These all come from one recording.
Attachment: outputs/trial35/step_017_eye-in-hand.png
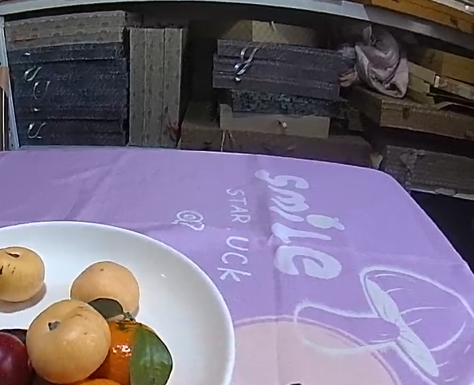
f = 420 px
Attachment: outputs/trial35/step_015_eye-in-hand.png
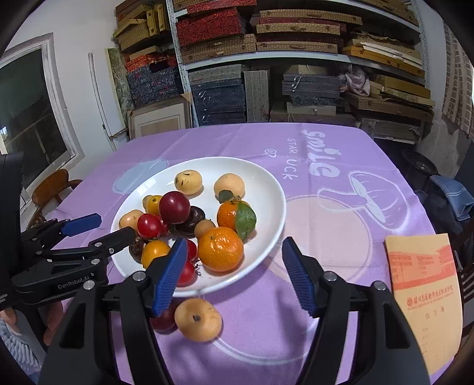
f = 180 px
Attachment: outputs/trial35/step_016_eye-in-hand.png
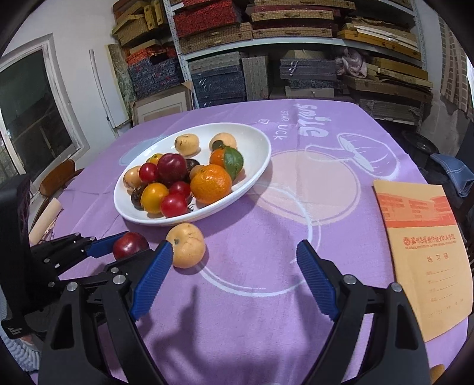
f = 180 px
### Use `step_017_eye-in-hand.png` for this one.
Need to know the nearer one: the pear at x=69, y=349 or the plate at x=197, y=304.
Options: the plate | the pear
the pear

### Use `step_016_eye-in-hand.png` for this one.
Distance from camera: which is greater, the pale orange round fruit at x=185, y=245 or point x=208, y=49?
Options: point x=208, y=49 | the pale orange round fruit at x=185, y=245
point x=208, y=49

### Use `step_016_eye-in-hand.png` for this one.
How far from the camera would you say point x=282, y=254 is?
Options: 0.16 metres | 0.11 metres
0.16 metres

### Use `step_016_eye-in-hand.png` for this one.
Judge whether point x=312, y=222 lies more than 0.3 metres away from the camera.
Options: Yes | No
No

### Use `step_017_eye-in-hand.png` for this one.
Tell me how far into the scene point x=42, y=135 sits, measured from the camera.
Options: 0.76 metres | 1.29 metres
1.29 metres

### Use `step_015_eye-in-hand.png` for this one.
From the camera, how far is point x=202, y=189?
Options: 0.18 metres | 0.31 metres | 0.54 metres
0.31 metres

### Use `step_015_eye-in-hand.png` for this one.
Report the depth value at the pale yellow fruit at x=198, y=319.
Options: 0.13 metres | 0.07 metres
0.13 metres

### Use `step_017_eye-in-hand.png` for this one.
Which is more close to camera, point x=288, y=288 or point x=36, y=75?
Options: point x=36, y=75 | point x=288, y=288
point x=288, y=288

